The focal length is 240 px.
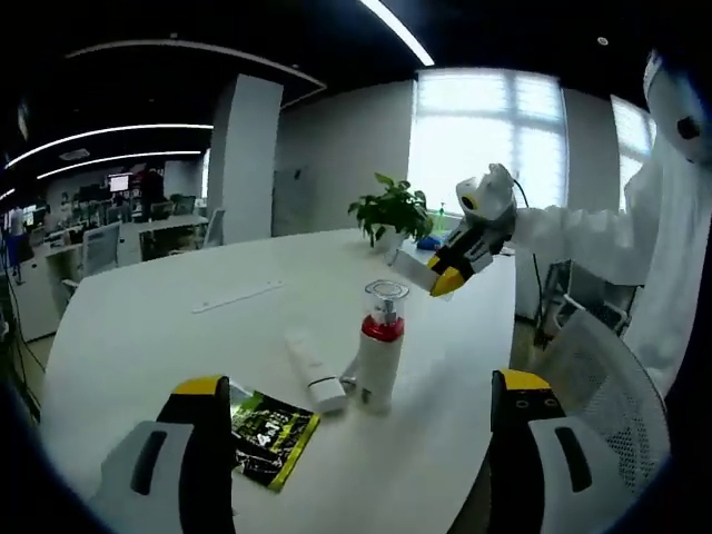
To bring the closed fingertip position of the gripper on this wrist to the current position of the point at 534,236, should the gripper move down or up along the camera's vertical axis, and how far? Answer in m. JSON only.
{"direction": "up", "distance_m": 0.097}

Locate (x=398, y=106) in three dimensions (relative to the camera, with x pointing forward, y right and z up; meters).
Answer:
(2.355, 0.466, 1.958)

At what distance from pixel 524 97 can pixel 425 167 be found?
1.50 metres

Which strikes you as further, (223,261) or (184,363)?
(223,261)

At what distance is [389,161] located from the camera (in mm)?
2572

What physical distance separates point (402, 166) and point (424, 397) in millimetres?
2622

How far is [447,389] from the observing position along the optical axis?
0.971 feet

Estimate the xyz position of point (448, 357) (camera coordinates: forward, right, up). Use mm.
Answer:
(372, 155, -159)

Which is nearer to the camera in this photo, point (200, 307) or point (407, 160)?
point (200, 307)

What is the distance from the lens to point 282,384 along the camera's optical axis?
29.1 cm

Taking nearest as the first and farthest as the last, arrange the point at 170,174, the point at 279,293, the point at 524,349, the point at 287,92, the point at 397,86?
the point at 279,293 → the point at 524,349 → the point at 397,86 → the point at 287,92 → the point at 170,174

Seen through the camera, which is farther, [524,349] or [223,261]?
[524,349]

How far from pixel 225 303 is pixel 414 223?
81.7 centimetres

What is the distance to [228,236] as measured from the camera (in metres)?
2.58

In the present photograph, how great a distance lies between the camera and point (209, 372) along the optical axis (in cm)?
28.0

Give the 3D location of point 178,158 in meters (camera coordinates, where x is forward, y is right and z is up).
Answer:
(4.043, -4.496, 2.684)

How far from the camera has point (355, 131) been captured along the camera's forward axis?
8.994 ft

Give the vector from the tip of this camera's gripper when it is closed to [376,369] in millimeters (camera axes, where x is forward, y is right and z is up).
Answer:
(109, 20, -59)

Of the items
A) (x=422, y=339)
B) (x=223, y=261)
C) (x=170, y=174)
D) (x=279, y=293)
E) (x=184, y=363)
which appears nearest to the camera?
(x=184, y=363)

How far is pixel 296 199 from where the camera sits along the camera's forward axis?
3.49 meters

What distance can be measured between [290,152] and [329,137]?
84.5cm

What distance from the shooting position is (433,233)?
57.29 inches

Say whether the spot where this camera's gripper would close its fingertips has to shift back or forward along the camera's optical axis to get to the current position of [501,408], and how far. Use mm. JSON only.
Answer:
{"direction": "back", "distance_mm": 55}

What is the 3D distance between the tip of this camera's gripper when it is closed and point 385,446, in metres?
0.17

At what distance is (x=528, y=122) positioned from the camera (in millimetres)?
1598

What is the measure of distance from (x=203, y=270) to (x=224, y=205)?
87.07 inches

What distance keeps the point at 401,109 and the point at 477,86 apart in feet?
3.27
